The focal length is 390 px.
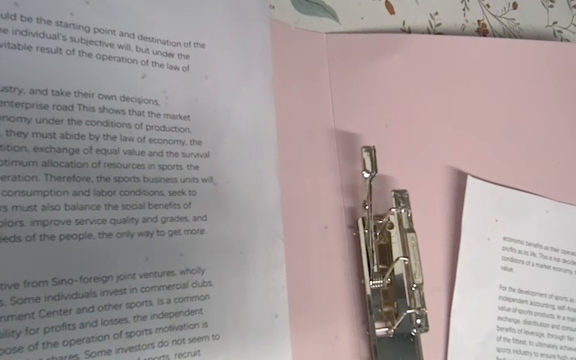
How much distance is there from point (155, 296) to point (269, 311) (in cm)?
5.0

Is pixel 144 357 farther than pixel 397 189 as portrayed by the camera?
No

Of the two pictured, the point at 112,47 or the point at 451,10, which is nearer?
the point at 112,47

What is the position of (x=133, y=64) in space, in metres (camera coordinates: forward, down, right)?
(0.189, -0.047, -0.068)

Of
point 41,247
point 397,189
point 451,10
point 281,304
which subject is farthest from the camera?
point 451,10

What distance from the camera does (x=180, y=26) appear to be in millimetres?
199

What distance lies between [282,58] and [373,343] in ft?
0.490

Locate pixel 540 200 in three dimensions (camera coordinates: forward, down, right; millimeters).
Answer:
(237, 12, 164)

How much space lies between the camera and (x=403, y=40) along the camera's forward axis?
25.3 centimetres

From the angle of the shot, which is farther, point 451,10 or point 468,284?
point 451,10

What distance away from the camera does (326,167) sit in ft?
0.692

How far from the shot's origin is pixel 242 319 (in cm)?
17.1

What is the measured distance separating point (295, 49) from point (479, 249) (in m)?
0.154

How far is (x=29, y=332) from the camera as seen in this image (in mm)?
148

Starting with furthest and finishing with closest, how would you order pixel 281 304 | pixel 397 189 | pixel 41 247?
pixel 397 189
pixel 281 304
pixel 41 247

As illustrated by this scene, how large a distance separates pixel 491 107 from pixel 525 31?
4.01 inches

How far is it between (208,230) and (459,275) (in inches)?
5.72

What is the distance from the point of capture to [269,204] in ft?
0.621

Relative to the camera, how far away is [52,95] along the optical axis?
0.571 ft

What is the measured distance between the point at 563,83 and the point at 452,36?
9.0cm

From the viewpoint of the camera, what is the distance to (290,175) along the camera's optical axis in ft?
0.662

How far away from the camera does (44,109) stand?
0.172m

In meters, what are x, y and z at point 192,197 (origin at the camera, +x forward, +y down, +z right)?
(0.180, 0.008, -0.042)
